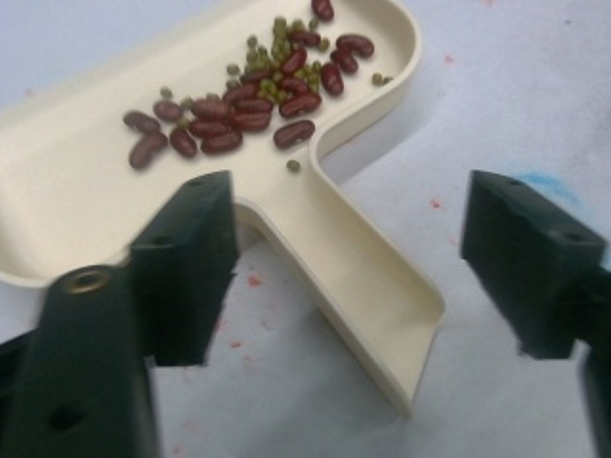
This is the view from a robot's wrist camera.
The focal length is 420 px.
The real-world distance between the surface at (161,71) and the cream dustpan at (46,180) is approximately 6 centimeters.
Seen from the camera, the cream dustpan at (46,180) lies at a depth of 16 centimeters.
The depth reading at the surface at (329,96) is 17 centimeters.
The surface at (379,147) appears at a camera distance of 16 centimeters.
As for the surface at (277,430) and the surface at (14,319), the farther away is the surface at (14,319).
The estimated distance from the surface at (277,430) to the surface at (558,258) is 9 centimeters.
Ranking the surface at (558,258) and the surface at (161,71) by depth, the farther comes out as the surface at (161,71).
